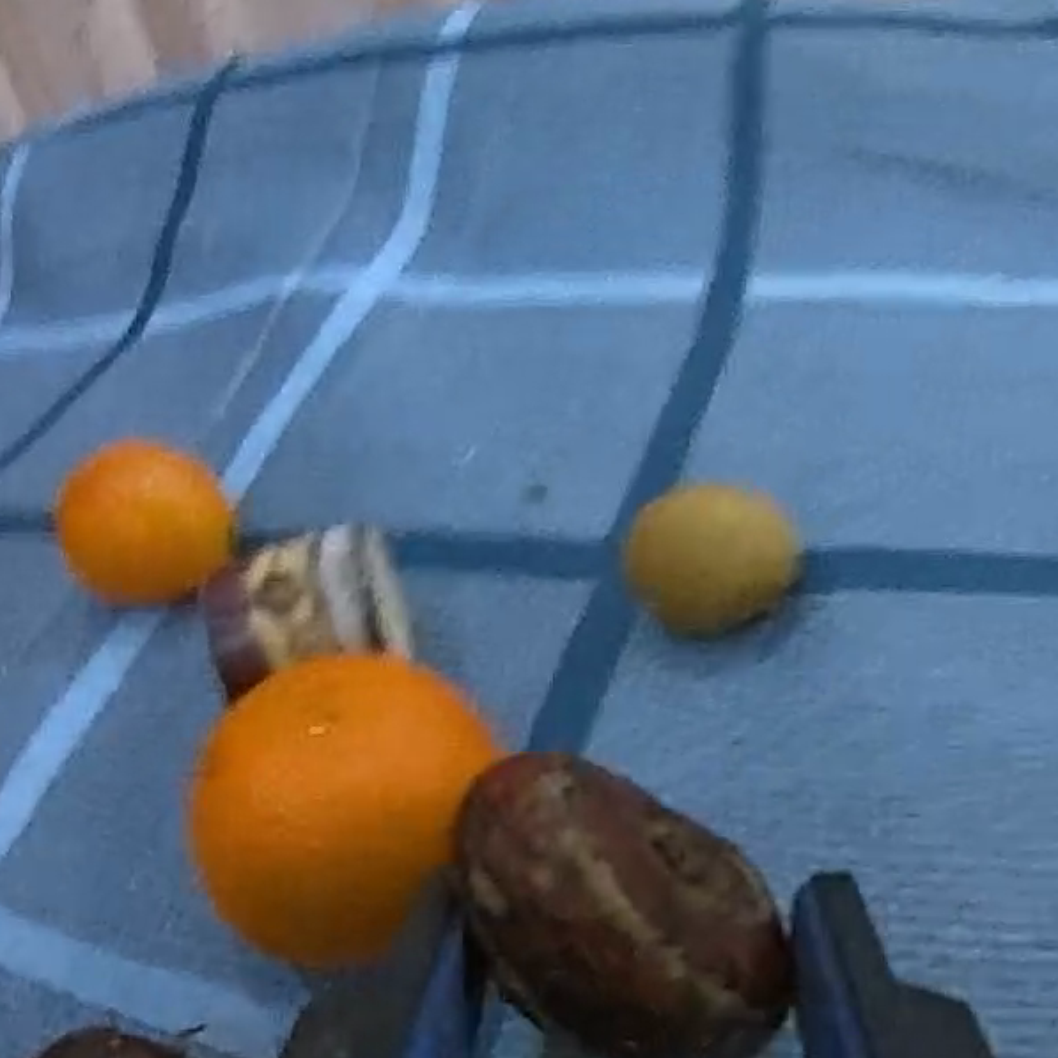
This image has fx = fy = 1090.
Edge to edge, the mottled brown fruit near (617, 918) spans 0.026 metres.
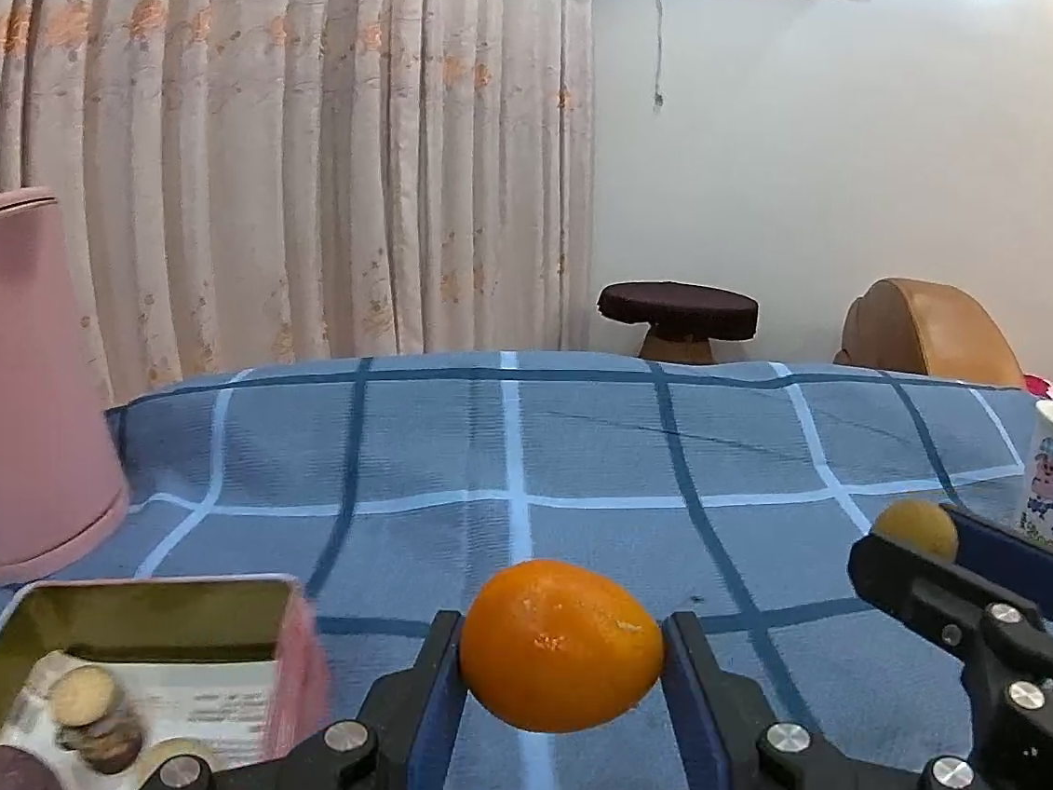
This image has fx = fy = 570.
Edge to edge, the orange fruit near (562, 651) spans 0.036 metres.
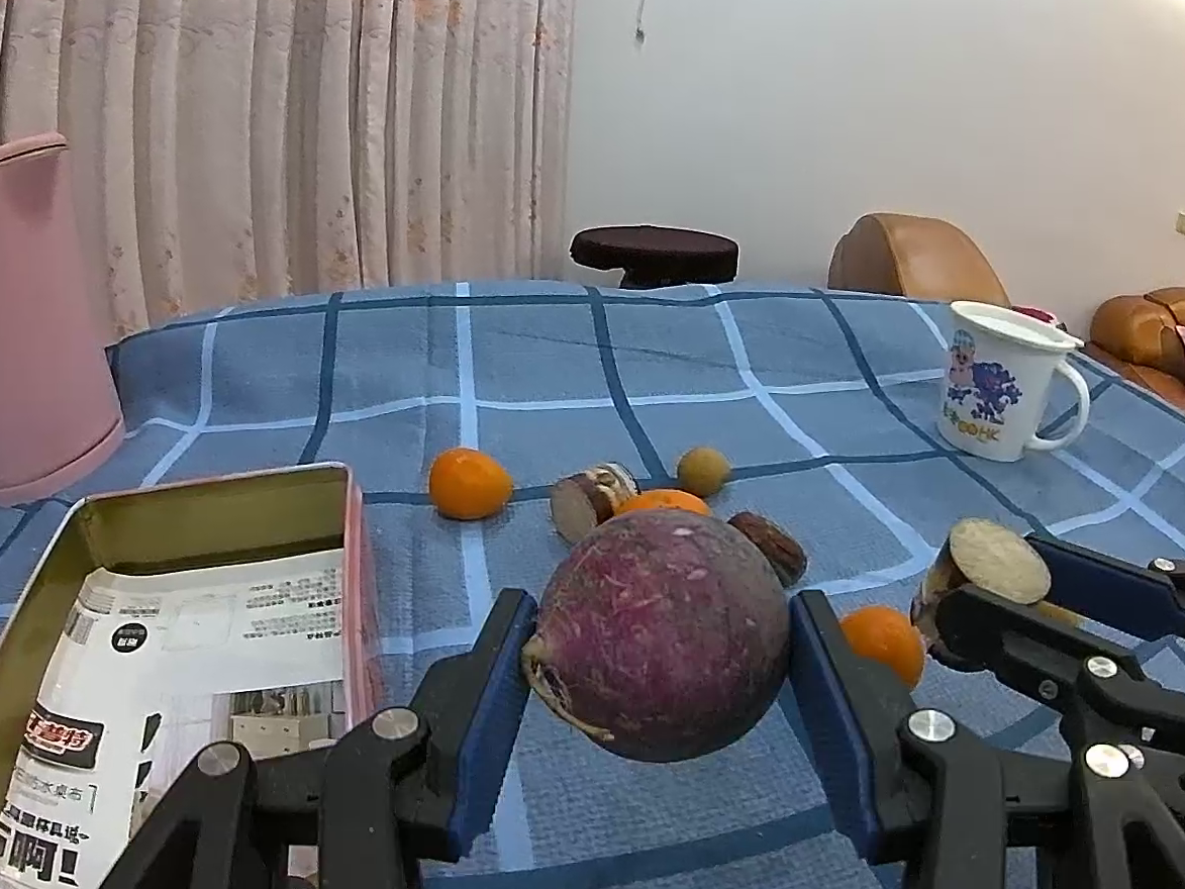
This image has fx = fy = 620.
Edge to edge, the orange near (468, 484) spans 0.042 metres.
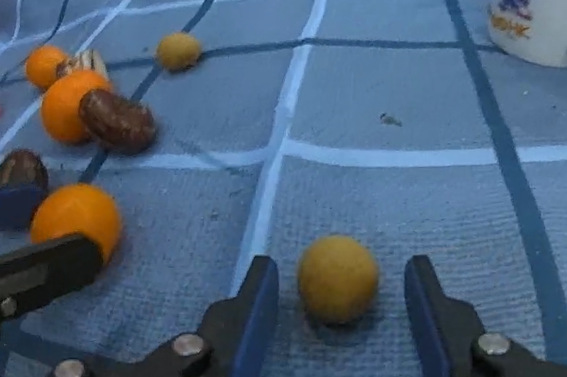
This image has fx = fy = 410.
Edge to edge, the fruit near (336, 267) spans 0.024 metres.
